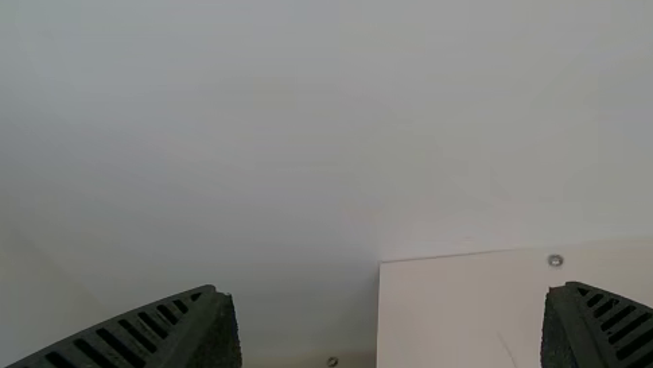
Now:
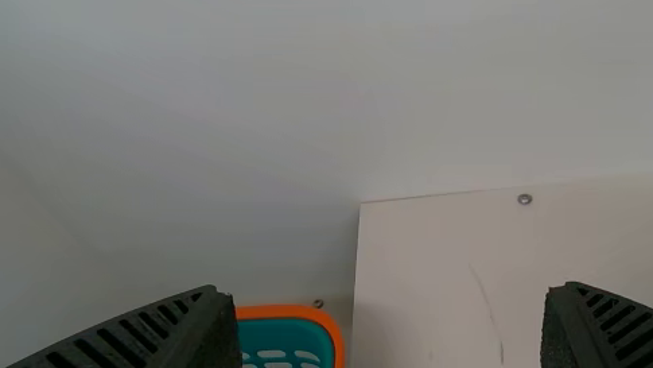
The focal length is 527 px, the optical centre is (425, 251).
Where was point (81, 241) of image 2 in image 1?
[84, 303]
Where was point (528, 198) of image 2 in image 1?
[559, 260]
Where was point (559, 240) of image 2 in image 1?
hidden
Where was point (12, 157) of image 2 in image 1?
[13, 221]
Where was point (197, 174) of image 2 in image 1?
[207, 236]
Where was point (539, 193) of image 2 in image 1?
[569, 254]
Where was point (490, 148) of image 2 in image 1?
[519, 209]
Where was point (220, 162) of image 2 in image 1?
[231, 224]
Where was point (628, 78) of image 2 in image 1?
out of view
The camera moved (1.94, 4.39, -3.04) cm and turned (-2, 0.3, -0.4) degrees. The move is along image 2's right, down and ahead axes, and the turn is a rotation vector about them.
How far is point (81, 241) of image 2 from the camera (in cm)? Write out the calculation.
Match in image 1: (84, 303)
Lens distortion: small
Without the rotation = (84, 303) rotated by (2, -0.3, 0.4) degrees = (81, 282)
Disparity in y = 282 - 241 = 41 px
Pixels from centre = 282 - 251 = 31 px
Depth = (focal length * move down - pixels from centre * move ahead) / disparity = (527 * 4.39 - 31 * (-3.04)) / 41 = (2313.53 - (-94.24)) / 41 = 2407.77 / 41 = 58.7 cm
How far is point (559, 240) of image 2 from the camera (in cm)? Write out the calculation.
Match in image 1: hidden, so can't triangulate
Depth by eye ≈ 49.0 cm
